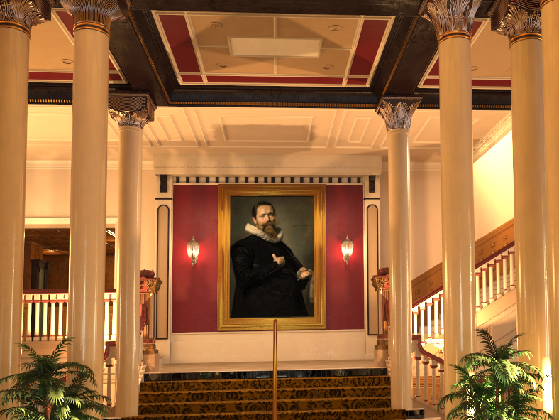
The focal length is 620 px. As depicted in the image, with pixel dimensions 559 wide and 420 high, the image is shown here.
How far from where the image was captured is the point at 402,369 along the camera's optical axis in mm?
9294

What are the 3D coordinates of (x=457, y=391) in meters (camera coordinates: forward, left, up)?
(5.66, -1.74, -1.73)

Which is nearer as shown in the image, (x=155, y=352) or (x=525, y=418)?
(x=525, y=418)

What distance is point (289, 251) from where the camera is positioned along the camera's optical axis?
14.6 metres

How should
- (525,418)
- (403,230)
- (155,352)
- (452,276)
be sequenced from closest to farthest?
(525,418), (452,276), (403,230), (155,352)

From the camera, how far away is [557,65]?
19.8ft

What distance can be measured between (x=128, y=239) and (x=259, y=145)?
5.06 metres

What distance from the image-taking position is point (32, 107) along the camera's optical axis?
1193 centimetres

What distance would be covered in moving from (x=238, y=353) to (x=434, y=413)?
595 cm

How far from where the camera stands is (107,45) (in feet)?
23.1

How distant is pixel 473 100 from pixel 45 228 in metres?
10.5

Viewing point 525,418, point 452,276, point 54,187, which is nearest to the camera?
point 525,418

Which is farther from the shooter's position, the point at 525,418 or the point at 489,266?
the point at 489,266

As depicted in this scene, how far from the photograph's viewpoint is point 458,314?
20.8 ft

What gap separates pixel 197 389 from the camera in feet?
32.9

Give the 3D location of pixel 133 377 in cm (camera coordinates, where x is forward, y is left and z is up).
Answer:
(932, 218, -253)

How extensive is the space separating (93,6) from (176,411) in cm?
574

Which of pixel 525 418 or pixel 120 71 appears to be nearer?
pixel 525 418

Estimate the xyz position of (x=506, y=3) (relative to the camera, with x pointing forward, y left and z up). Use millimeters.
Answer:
(6973, -2471, 2242)

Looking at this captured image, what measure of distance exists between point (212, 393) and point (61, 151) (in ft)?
24.4

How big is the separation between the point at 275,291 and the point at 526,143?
8589 millimetres

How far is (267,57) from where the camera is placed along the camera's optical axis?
9.55m

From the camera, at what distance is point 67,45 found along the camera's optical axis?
9.28 metres
